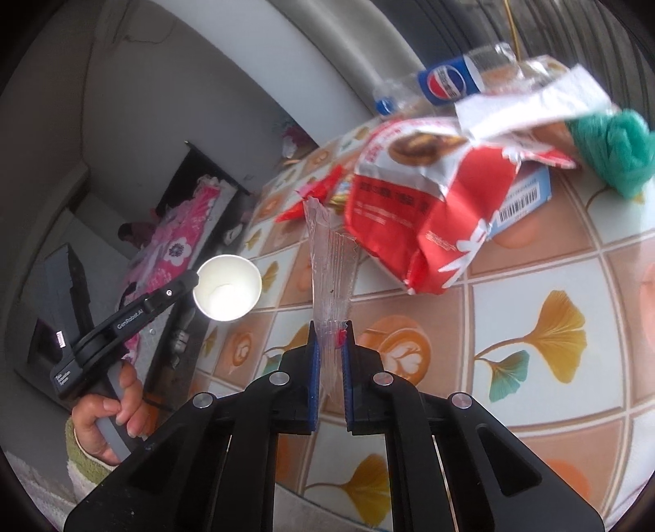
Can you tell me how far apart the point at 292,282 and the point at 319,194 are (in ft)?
0.45

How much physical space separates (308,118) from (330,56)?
32.5 centimetres

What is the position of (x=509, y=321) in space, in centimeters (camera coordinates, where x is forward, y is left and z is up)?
(12.5, -11.1, -3.2)

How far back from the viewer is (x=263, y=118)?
5.084ft

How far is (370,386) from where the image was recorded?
76 millimetres

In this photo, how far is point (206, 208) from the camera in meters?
1.90

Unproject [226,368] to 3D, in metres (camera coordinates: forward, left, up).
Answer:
(0.303, 0.139, -0.133)

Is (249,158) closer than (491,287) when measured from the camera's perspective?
No

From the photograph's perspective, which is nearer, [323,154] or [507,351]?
[507,351]

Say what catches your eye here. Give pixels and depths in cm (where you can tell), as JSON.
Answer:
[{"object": "blue-white box", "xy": [528, 201], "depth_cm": 13.8}, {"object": "green cloth", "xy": [618, 152]}, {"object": "clear plastic bag", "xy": [330, 262]}, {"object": "red-and-white snack bag", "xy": [430, 205]}]

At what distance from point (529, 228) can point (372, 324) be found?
0.482 ft

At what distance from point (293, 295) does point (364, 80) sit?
785mm

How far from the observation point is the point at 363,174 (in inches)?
7.11

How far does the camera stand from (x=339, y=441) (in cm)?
15.6

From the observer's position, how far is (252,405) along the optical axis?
6.5cm

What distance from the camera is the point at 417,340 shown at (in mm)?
165

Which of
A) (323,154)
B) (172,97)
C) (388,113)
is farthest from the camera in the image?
(172,97)

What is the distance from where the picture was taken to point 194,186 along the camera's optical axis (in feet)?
7.07
